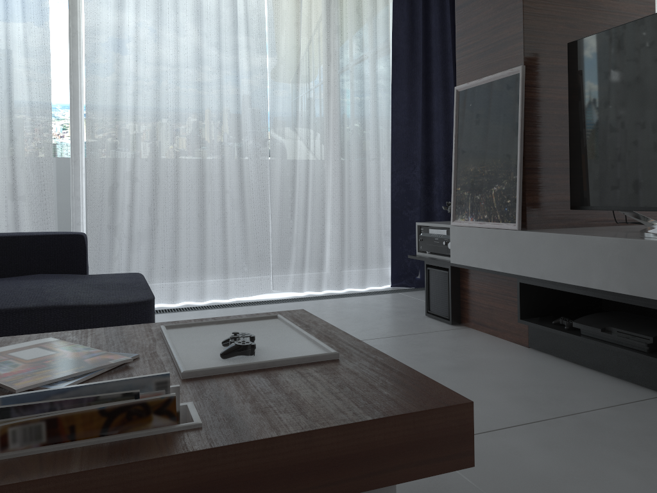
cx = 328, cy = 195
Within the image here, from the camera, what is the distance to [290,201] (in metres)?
3.76

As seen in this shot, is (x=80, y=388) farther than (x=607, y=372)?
No

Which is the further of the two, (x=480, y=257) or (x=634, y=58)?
(x=480, y=257)

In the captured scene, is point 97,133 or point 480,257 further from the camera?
point 97,133

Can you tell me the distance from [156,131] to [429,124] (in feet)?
6.38

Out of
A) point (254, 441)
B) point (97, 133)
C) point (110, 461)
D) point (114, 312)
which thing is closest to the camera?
point (110, 461)

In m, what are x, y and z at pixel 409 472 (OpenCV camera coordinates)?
(0.12, 0.40, 0.83)

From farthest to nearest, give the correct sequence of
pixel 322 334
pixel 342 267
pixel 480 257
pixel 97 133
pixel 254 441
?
pixel 342 267, pixel 97 133, pixel 480 257, pixel 322 334, pixel 254 441

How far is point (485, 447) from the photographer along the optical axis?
148 centimetres

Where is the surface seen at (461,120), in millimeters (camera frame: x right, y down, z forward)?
(663, -376, 2823)

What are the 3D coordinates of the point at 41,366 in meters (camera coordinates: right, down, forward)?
(-0.53, 0.31, 1.05)

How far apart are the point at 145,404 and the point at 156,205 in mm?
2802

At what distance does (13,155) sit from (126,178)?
617 millimetres

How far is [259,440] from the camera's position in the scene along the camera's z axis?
0.75 meters

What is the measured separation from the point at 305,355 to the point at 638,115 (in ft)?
5.43

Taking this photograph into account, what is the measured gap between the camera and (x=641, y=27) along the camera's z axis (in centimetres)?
206

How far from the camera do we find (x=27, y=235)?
2692 mm

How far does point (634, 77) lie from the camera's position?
209 centimetres

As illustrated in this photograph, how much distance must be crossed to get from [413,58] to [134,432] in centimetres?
371

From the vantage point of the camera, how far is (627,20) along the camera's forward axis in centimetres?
265

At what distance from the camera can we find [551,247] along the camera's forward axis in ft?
7.26

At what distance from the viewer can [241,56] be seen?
3.71m

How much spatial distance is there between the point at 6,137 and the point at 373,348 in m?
2.89
